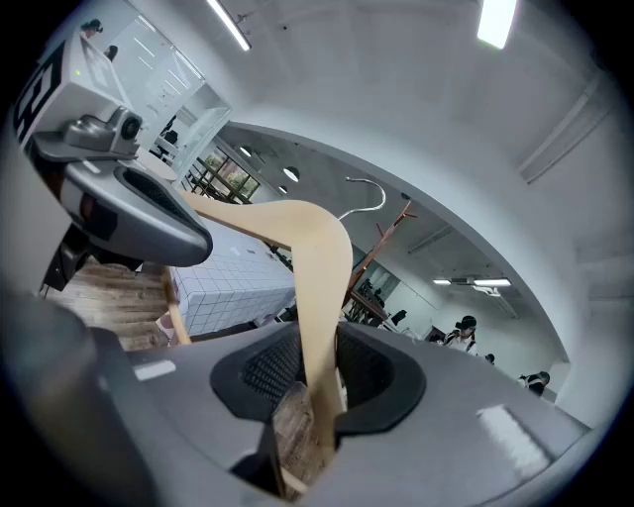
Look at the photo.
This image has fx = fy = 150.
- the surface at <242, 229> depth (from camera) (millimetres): 135
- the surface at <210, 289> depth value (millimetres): 426
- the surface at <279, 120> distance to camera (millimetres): 1622
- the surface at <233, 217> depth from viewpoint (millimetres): 137
